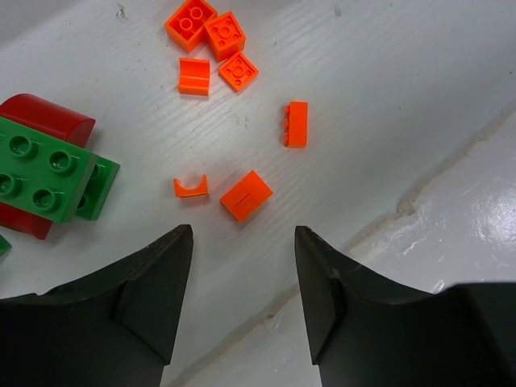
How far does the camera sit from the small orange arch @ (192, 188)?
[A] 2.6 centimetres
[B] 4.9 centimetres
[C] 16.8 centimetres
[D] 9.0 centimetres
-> C
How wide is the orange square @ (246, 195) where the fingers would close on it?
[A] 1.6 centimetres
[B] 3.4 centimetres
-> A
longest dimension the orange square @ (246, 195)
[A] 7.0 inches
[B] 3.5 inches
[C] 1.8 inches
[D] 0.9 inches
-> D
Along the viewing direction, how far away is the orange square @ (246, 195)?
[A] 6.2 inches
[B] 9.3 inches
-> A
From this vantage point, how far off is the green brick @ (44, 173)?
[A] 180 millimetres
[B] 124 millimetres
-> B
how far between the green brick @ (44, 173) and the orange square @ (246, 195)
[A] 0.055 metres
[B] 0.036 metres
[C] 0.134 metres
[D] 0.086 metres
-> D
